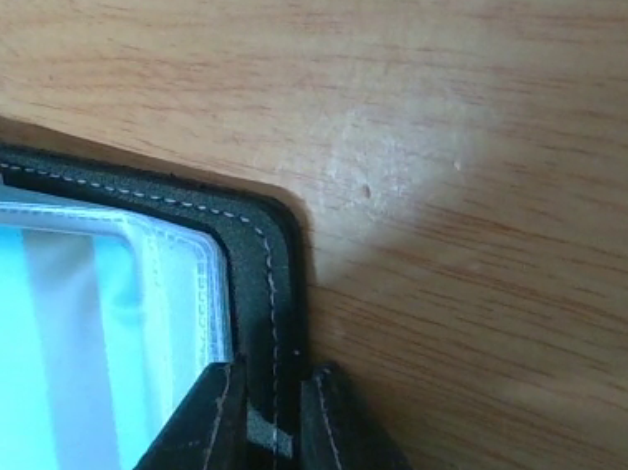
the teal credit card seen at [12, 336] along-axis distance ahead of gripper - 0.02 m
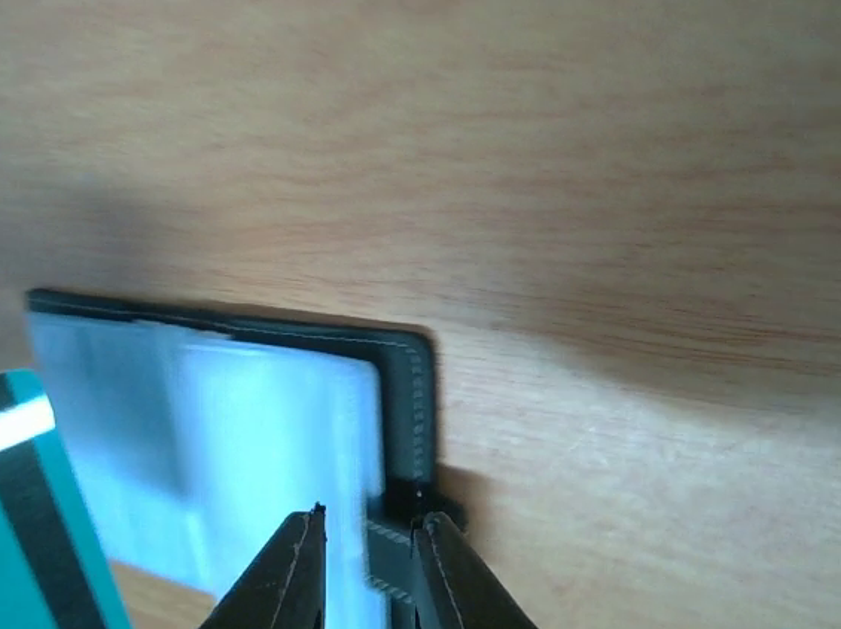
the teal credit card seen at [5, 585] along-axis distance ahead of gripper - 0.03 m
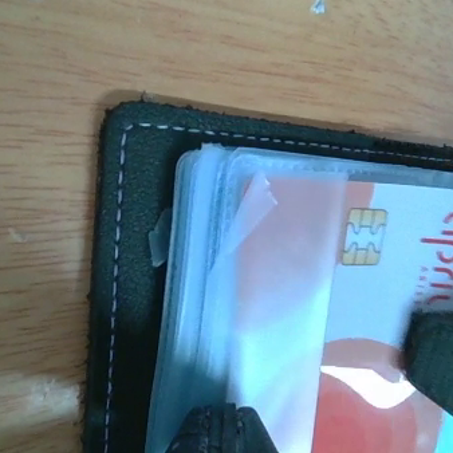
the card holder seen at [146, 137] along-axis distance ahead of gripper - 0.01 m
